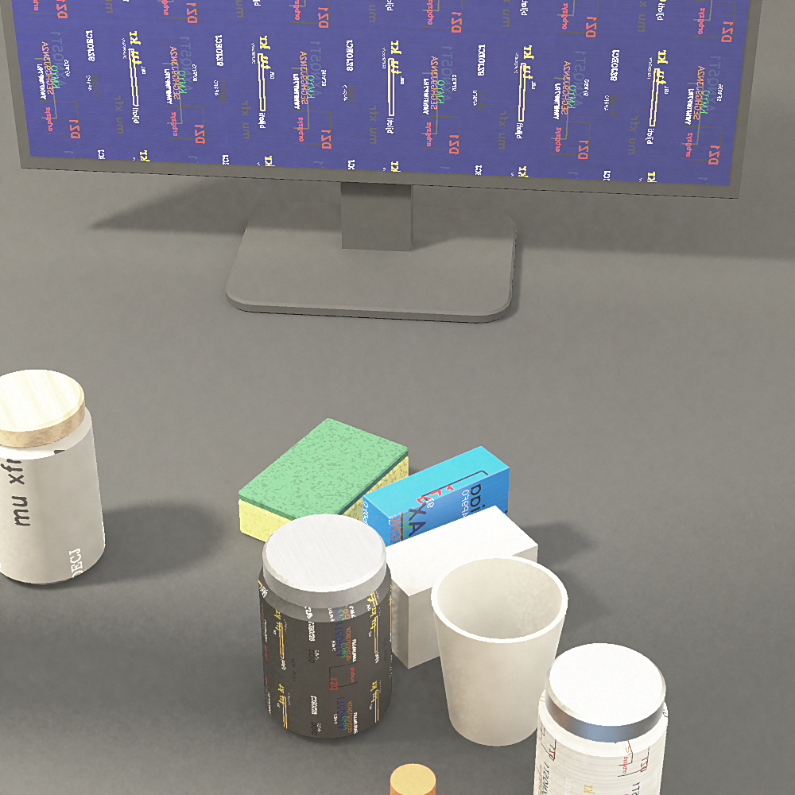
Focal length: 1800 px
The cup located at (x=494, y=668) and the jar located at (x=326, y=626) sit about nine centimetres from each other.
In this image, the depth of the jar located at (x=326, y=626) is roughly ninety-four centimetres.
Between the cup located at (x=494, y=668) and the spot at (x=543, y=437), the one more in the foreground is the cup located at (x=494, y=668).
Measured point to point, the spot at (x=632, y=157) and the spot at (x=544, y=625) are forty-nine centimetres apart.
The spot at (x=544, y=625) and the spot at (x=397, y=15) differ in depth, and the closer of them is the spot at (x=544, y=625).
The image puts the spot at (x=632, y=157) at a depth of one hundred thirty-six centimetres.
